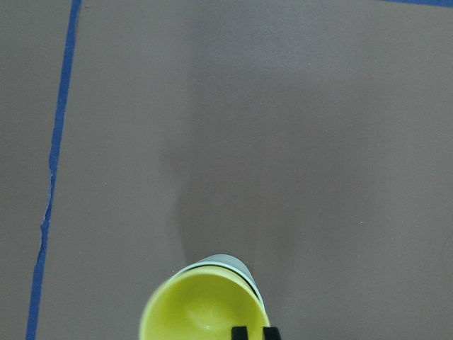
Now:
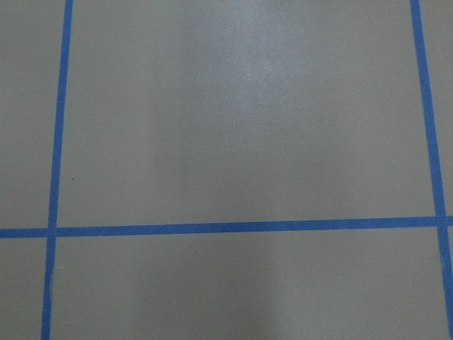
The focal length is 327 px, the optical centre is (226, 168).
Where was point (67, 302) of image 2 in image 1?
[93, 43]
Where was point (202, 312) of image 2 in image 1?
[233, 69]
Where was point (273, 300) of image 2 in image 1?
[309, 66]
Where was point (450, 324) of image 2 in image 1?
out of view
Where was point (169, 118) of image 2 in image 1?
out of view
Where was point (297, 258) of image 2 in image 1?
[342, 28]
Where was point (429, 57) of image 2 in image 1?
out of view
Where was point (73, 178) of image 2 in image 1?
out of view
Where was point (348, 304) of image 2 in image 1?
[386, 79]
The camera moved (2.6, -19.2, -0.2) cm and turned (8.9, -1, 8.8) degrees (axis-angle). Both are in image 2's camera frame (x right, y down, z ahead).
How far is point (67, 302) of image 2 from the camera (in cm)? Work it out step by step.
Same point in image 1: (93, 43)
Lens distortion: small
Corrected for the turn = (93, 43) rotated by (-8.9, 1, -8.8) degrees = (92, 119)
Disparity in y = 119 - 302 = -183 px
Pixels from centre = 119 - 168 = -49 px
Depth = (focal length × move down - pixels from centre × move ahead) / disparity = (327 × (-19.2) - (-49) × (-0.2)) / (-183) = (-6278.4 - 9.8) / (-183) = -6288.2 / (-183) = 34.4 cm
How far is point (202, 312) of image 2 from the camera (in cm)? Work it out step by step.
Same point in image 1: (233, 69)
Lens distortion: small
Corrected for the turn = (233, 69) rotated by (-8.9, 1, -8.8) degrees = (227, 122)
Disparity in y = 122 - 312 = -190 px
Pixels from centre = 122 - 168 = -46 px
Depth = (focal length × move down - pixels from centre × move ahead) / disparity = (327 × (-19.2) - (-46) × (-0.2)) / (-190) = (-6278.4 - 9.2) / (-190) = -6287.6 / (-190) = 33.1 cm
